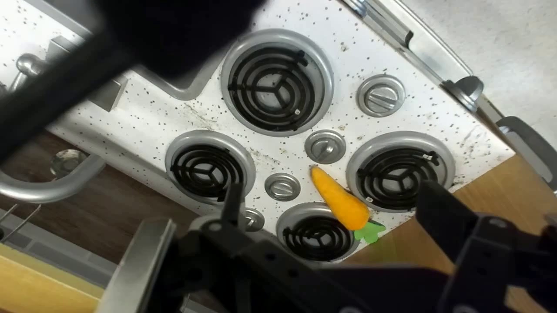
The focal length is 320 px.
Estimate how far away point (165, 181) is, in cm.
49.7
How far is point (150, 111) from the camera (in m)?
0.430
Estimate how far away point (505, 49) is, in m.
0.880
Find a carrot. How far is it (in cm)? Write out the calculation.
Location: (340, 200)
Edges: (333, 213), (352, 195)
Apparent span = sqrt((352 - 333)**2 + (213 - 195)**2) = 26 px
True span ~ 3.8 cm
Depth = focal length * true span / apparent span = 320 * 3.8 / 26 = 46.8 cm
